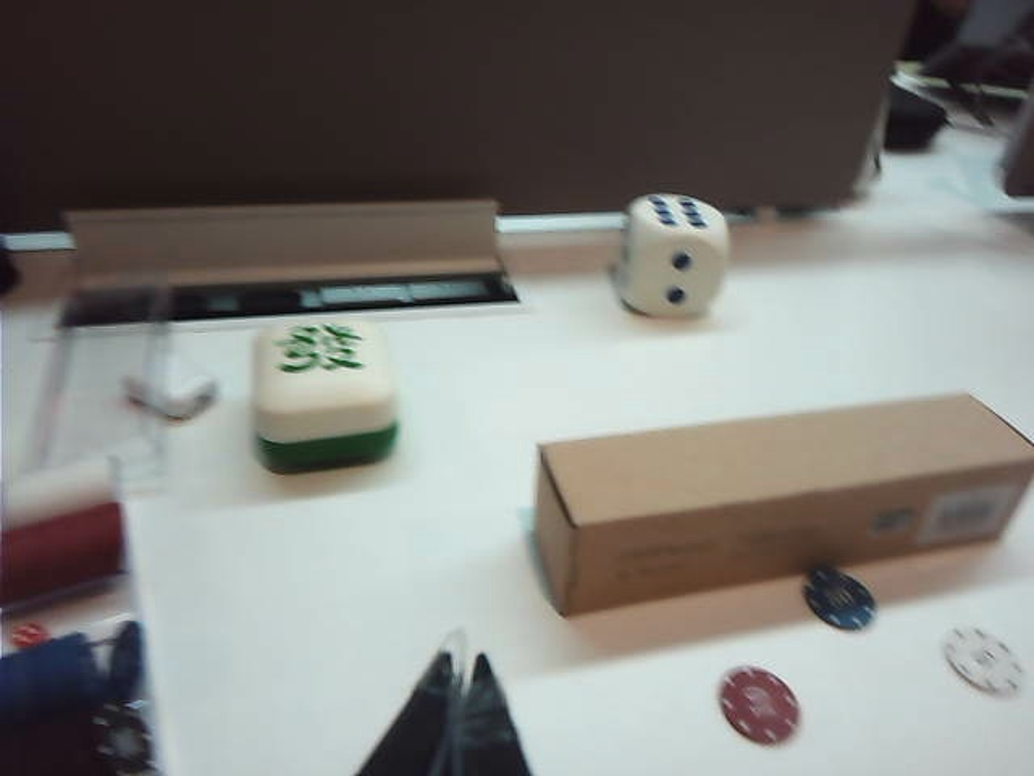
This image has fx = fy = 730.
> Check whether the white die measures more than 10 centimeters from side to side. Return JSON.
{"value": false}
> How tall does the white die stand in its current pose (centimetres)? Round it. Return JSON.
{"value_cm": 8}
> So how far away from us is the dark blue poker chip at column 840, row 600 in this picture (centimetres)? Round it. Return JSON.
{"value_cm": 41}
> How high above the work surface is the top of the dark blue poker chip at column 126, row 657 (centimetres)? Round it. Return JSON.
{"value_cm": 4}
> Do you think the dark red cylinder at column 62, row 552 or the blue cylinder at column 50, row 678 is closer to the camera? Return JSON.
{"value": "blue cylinder"}
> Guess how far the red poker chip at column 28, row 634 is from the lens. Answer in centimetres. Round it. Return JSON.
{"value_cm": 35}
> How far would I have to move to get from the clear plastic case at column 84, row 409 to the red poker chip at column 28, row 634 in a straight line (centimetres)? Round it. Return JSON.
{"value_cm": 19}
